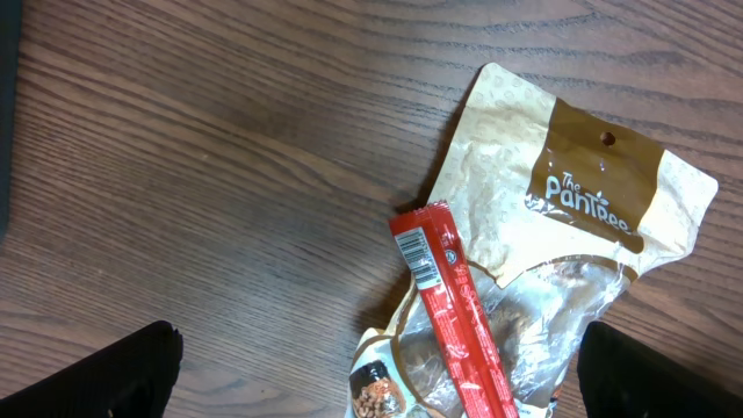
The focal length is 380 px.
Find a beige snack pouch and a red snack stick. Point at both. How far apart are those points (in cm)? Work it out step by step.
Beige snack pouch: pixel (578, 203), depth ≈ 19.3 cm
Red snack stick: pixel (424, 228), depth ≈ 20.1 cm
Gap in the image plane ≈ 8.0 cm
Depth gap = 20.1 - 19.3 = 0.8 cm
Distance = sqrt(gap in the image plane^2 + depth gap^2) = sqrt(8.0^2 + 0.8^2) = 8.0 cm
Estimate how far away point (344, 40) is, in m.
0.193
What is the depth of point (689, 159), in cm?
21.0
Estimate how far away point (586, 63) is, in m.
0.196
